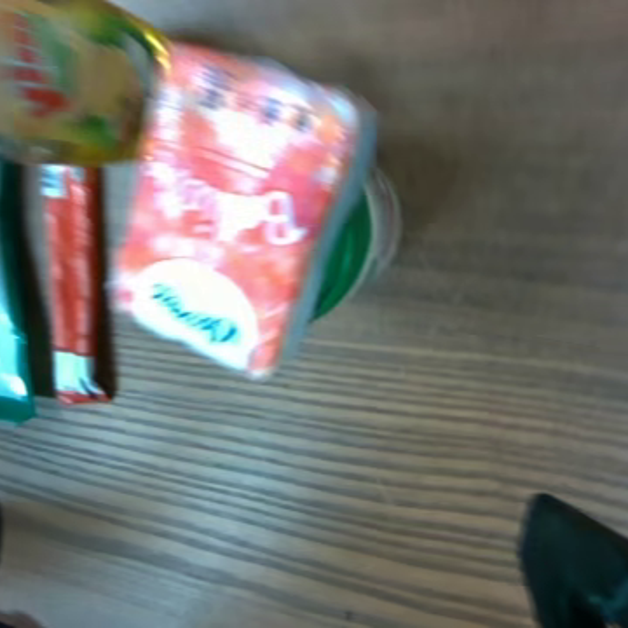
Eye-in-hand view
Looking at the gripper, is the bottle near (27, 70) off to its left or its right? left
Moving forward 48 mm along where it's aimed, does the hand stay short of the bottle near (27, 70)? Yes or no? yes
